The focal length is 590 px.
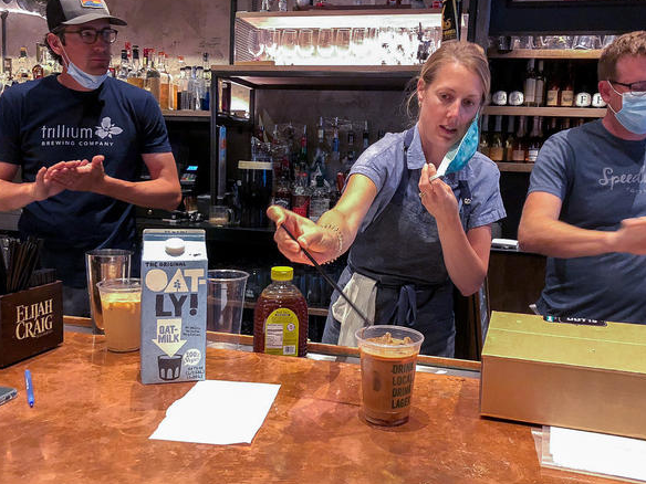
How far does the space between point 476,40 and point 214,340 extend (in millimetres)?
3213

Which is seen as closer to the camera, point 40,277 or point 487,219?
point 40,277

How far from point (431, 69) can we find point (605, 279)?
0.85 m

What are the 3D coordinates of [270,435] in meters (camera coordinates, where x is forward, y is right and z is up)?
(1.00, -0.09, -0.33)

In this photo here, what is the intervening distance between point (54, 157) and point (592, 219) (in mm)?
1907

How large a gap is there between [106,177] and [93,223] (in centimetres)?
26

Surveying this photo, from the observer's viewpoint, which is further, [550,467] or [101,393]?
[101,393]

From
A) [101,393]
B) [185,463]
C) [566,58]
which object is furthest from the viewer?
[566,58]

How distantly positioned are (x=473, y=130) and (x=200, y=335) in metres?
0.96

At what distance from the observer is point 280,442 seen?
98cm

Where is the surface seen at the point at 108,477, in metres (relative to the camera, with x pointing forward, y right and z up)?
(0.86, -0.31, -0.34)

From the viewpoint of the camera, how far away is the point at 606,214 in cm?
184

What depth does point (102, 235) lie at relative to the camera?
228 cm

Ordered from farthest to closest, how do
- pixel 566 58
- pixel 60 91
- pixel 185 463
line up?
pixel 566 58
pixel 60 91
pixel 185 463

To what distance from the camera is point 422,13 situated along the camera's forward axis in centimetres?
348

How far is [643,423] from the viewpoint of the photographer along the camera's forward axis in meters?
1.00

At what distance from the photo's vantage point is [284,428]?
3.38 ft

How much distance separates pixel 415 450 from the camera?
97 centimetres

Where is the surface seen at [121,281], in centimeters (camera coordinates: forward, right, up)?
(138, -47, -9)

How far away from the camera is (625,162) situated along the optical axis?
6.03ft

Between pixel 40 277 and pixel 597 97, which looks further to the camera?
pixel 597 97

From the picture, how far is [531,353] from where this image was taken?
3.48ft

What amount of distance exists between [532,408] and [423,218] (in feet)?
2.55
